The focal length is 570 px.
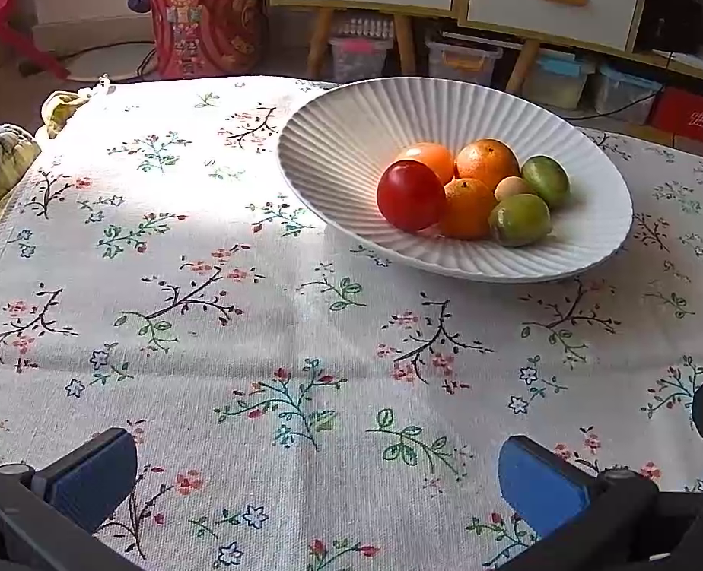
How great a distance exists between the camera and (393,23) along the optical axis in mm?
1123

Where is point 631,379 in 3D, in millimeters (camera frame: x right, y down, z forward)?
(141, 46, 258)

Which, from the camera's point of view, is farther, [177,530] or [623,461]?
[623,461]

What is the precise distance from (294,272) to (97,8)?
57.72 inches

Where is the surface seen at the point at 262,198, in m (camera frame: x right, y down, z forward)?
(-0.054, -0.053, 0.337)

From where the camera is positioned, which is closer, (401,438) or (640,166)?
(401,438)

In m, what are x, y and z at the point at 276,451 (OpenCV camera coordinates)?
(-0.030, 0.066, 0.220)

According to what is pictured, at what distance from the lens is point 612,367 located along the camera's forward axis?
262 millimetres

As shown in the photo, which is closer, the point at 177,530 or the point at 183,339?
the point at 177,530

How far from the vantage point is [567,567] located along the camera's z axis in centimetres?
6.6

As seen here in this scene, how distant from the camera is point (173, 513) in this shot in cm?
19.5

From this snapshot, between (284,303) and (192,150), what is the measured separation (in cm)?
15.4

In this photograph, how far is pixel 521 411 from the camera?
0.243 meters

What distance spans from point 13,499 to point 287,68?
130.2 cm

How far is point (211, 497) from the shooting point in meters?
0.202

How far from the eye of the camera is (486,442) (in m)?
0.230

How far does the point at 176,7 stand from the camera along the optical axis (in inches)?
42.26

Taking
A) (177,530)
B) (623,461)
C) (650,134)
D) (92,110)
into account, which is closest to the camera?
(177,530)

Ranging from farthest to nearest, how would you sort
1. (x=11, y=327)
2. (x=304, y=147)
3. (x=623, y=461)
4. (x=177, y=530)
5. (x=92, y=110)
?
(x=92, y=110), (x=304, y=147), (x=11, y=327), (x=623, y=461), (x=177, y=530)

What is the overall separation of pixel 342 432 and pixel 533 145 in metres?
0.243

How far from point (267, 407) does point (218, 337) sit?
4.5 cm

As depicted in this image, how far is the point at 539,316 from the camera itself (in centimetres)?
28.4

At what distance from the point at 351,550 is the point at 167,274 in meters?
0.169
